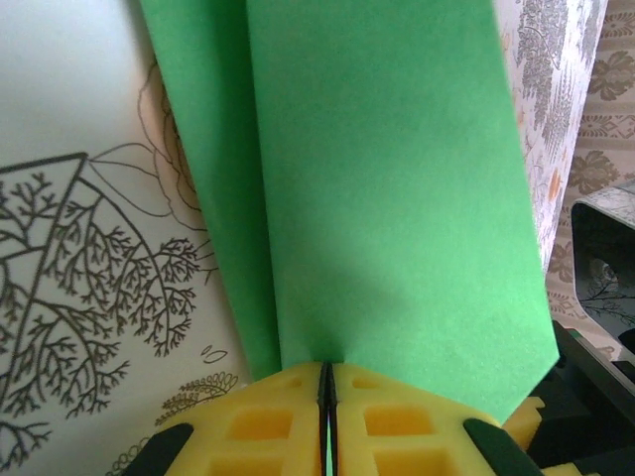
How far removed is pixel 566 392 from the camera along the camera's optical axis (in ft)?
0.40

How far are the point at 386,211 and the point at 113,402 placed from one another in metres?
0.06

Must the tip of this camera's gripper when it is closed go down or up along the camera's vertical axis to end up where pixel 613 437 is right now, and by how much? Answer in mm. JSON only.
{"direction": "down", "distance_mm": 23}

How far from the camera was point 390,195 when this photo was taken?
8.3 cm

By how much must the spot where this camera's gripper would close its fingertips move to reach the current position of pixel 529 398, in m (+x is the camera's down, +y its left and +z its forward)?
(0.015, -0.063, 0.026)

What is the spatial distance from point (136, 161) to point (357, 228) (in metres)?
0.04

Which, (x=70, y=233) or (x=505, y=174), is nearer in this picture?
(x=70, y=233)

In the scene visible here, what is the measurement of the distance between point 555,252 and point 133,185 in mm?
698

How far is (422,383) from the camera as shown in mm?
98

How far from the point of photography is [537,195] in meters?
0.38

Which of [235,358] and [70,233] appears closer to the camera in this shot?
[70,233]

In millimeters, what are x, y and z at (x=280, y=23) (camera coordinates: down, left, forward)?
(-39, 7, 69)

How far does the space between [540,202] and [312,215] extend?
0.39 meters

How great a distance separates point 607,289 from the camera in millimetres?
110

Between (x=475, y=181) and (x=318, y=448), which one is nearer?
(x=318, y=448)

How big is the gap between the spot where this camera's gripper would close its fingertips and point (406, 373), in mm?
20

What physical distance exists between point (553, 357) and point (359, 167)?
77 mm

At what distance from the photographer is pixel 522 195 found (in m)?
0.09

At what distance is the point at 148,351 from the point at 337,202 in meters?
0.05

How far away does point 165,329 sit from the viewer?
0.07 meters

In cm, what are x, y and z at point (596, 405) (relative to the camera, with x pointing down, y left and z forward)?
(5.0, -8.4, 11.6)

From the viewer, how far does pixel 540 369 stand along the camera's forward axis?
105 mm

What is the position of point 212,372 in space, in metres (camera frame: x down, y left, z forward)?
(0.030, 0.024, 0.086)

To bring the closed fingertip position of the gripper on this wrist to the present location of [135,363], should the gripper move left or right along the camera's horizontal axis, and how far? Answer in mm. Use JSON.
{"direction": "left", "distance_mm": 36}

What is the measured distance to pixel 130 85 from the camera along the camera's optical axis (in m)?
0.06
